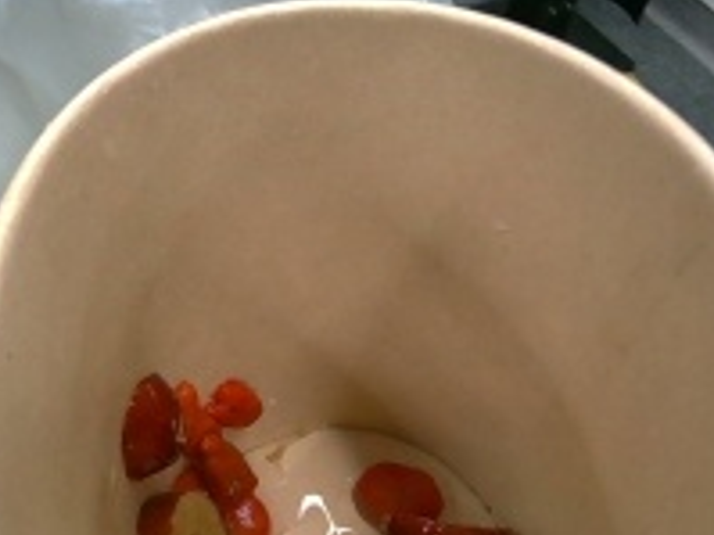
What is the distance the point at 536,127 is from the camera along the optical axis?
0.318ft

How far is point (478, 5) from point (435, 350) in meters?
1.681

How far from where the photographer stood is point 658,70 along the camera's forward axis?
164.9 cm

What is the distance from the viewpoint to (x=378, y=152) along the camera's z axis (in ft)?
0.373

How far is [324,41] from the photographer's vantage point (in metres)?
0.095

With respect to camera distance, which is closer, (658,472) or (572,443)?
(658,472)

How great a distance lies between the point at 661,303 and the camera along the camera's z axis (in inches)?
3.57

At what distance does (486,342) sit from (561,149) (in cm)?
5.0

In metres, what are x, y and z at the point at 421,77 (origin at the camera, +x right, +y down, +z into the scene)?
(0.008, -0.024, 0.100)

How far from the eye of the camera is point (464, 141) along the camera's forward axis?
4.18 inches

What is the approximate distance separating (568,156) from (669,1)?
1833 mm

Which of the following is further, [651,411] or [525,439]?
[525,439]

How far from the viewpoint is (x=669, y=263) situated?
0.089 m

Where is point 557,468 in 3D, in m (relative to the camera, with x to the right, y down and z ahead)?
(0.032, 0.032, 0.128)

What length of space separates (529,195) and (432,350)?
5.5 cm

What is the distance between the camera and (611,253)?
9.6 cm

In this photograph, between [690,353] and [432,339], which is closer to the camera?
[690,353]
